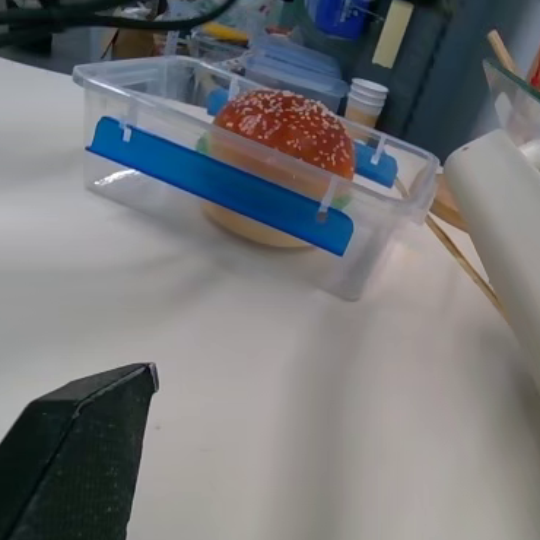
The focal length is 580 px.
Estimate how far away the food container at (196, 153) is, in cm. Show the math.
Physical span ≈ 17.8 cm
Edge pixels: (85, 109), (392, 233)
Span in pixels = √((392 − 85)² + (233 − 109)²) = 331 px
Depth = focal length × physical span ÷ span in pixels = 580 × 17.8 ÷ 331 = 31.2 cm
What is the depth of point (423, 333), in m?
0.33
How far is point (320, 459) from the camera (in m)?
0.22
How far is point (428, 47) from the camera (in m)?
0.96
